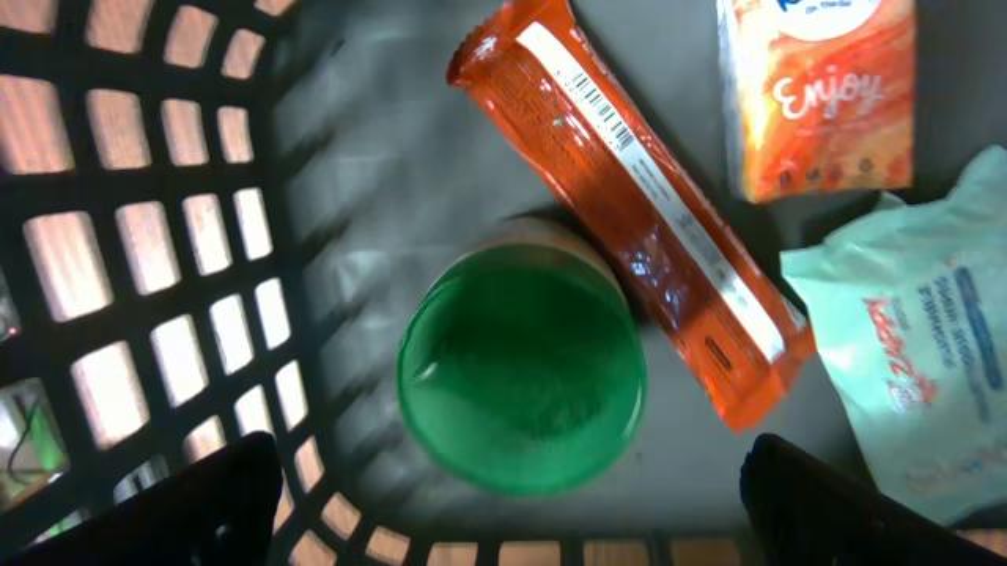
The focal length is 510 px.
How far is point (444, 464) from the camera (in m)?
0.138
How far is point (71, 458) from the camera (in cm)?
12.4
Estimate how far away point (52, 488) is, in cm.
12.0
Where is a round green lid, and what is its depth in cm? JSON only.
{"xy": [523, 370], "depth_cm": 12.9}
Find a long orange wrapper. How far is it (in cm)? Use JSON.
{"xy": [645, 213], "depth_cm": 18.2}
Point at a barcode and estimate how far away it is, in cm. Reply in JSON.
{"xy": [590, 96], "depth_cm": 17.4}
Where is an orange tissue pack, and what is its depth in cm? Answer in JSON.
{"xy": [818, 95], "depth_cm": 16.0}
